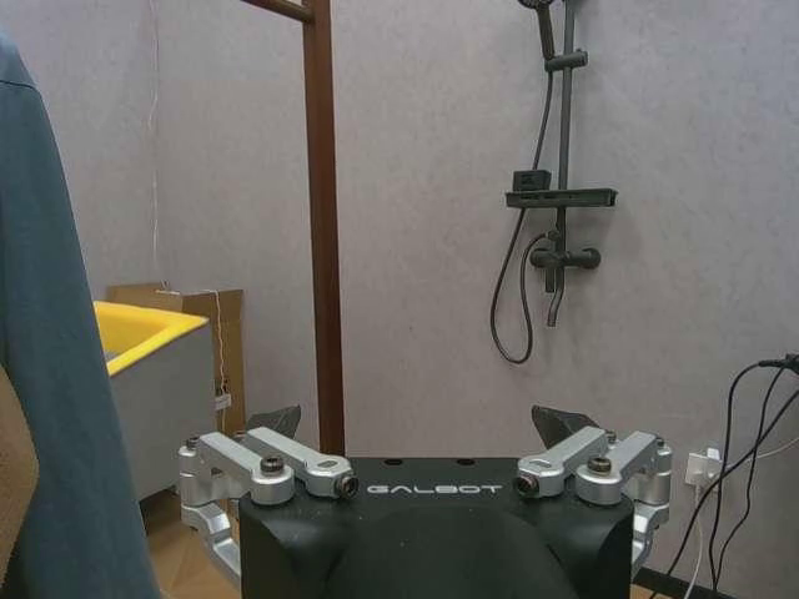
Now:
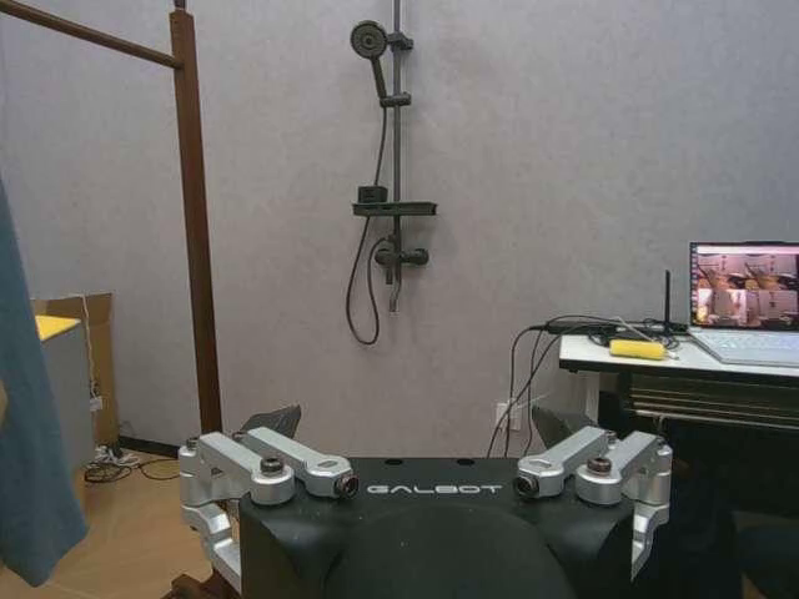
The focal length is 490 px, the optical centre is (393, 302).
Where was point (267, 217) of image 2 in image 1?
[402, 210]
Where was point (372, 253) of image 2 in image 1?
[527, 253]
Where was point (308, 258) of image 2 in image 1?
[448, 258]
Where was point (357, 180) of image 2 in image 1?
[511, 164]
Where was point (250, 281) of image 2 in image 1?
[381, 282]
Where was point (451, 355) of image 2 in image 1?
[625, 384]
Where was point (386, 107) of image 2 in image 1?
[552, 72]
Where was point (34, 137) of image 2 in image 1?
[179, 134]
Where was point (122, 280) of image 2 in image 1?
[253, 276]
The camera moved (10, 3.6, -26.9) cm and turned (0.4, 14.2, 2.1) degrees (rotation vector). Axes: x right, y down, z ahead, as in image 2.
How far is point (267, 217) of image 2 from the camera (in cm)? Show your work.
In image 1: (402, 210)
Lens distortion: small
Without the rotation = (402, 210) rotated by (-0.4, -14.2, -2.1) degrees = (275, 213)
Shift in x = 275 - 267 = 8 px, too small to triangulate
Depth by eye ≈ 192.2 cm
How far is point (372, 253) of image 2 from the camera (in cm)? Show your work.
In image 1: (527, 253)
Lens distortion: small
Without the rotation = (527, 253) rotated by (-0.4, -14.2, -2.1) degrees = (401, 256)
Shift in x = 401 - 372 = 29 px
Pixels from centre = 401 - 393 = 8 px
Depth = (focal length * move right - pixels from centre * move ahead) / shift = (490 * 10 - 8 * (-26.9)) / 29 = (4900 - (-215.2)) / 29 = 5115.2 / 29 = 176.4 cm
